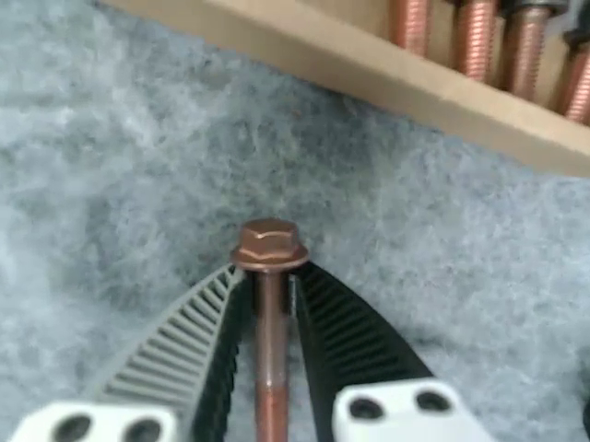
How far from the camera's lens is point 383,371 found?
0.083 meters

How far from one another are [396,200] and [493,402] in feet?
0.276

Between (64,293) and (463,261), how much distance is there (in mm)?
122

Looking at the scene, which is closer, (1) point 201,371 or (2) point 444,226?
(1) point 201,371

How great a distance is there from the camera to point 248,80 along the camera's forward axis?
116 millimetres

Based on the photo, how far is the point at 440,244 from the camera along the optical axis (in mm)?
135

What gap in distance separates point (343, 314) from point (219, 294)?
0.032 meters

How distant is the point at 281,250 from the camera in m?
0.109

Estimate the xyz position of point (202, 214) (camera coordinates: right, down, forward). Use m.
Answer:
(-0.027, -0.003, 0.121)

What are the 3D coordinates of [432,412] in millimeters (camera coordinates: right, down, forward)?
(24, 33, 74)

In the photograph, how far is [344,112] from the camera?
12.2cm

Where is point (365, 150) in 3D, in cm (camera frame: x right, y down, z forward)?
(2.1, -2.2, 12.5)

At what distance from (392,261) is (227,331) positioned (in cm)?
6.0

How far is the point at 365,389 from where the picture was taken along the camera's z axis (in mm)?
75

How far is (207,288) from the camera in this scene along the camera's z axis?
4.23 inches

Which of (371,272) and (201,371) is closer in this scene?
(201,371)

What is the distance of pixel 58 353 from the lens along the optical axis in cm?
12.1

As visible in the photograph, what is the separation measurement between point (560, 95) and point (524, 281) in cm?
6.1

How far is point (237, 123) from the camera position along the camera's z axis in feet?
0.385

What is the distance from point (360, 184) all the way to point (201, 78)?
0.180 feet

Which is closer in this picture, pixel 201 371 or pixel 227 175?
pixel 201 371
